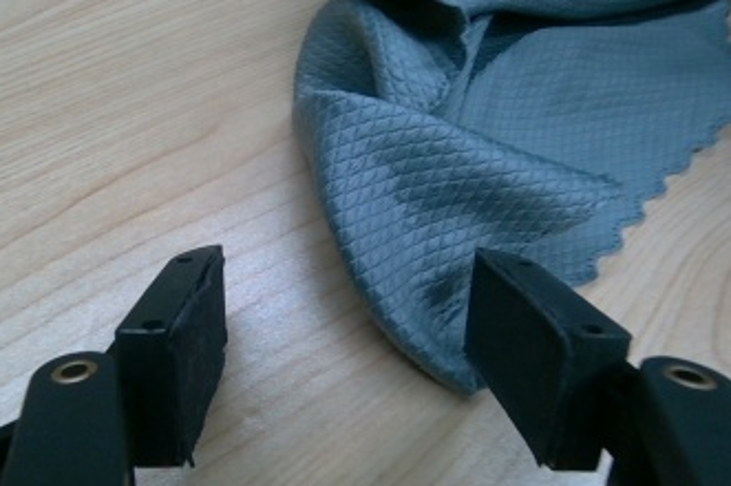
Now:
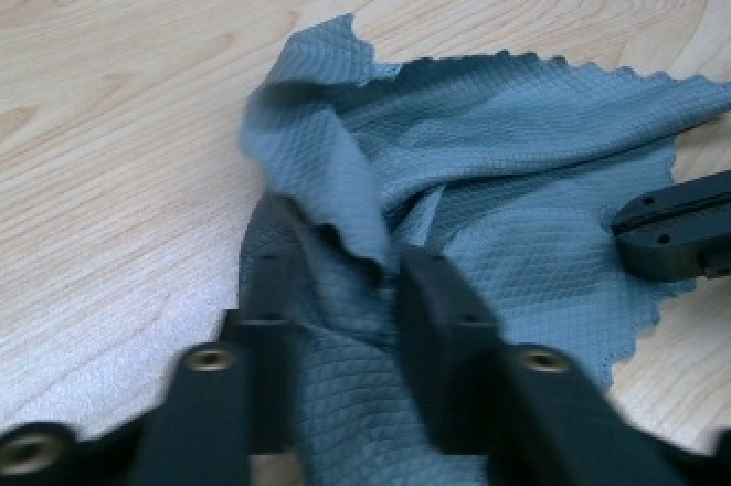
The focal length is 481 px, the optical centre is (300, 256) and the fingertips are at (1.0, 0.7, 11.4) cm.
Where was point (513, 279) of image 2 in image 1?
[559, 96]
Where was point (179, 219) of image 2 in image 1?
[232, 57]
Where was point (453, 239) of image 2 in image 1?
[495, 60]
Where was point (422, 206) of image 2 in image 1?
[471, 29]
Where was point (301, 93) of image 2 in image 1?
out of view
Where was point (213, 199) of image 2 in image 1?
[261, 44]
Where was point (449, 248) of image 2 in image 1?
[496, 64]
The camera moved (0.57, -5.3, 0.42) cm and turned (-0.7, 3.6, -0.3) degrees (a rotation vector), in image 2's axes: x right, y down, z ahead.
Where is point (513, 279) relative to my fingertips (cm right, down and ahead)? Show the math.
Same point in image 1: (559, 96)
Lens distortion: small
Without the rotation = (559, 96) rotated by (0.7, -3.6, 0.3) degrees = (523, 96)
Parallax in y = 96 − 279 = -183 px
Pixels from centre = 96 − 256 = -160 px
Depth = (focal length × move down − pixels from centre × move ahead) ÷ parallax = (481 × (-5.3) − (-160) × 0.42) ÷ (-183) = (-2549.3 − (-67.2)) ÷ (-183) = -2482.1 ÷ (-183) = 13.6 cm
Right of the camera = (x − centre x) × depth ÷ focal length = (513 − 300) × 13.6 ÷ 481 = 6.0 cm
Down from the camera = (y − centre y) × depth ÷ focal length = (279 − 256) × 13.6 ÷ 481 = 0.7 cm
From the fingertips = (right, down, depth) − fingertips = (6.0, 0.7, 13.6) − (1.0, 0.7, 11.4) = (5.0, 0.0, 2.2) cm
Is that point where the fingertips would close? no
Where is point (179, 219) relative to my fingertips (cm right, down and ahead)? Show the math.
Same point in image 1: (232, 57)
Lens distortion: small
Without the rotation = (232, 57) rotated by (0.7, -3.6, 0.3) degrees = (201, 47)
Parallax in y = 47 − 219 = -172 px
Pixels from centre = 47 − 256 = -209 px
Depth = (focal length × move down − pixels from centre × move ahead) ÷ parallax = (481 × (-5.3) − (-209) × 0.42) ÷ (-172) = (-2549.3 − (-87.78)) ÷ (-172) = -2461.52 ÷ (-172) = 14.3 cm
Right of the camera = (x − centre x) × depth ÷ focal length = (179 − 300) × 14.3 ÷ 481 = -3.6 cm
Down from the camera = (y − centre y) × depth ÷ focal length = (219 − 256) × 14.3 ÷ 481 = -1.1 cm
From the fingertips = (right, down, depth) − fingertips = (-3.6, -1.1, 14.3) − (1.0, 0.7, 11.4) = (-4.6, -1.8, 2.9) cm
Is that point where the fingertips would close? no
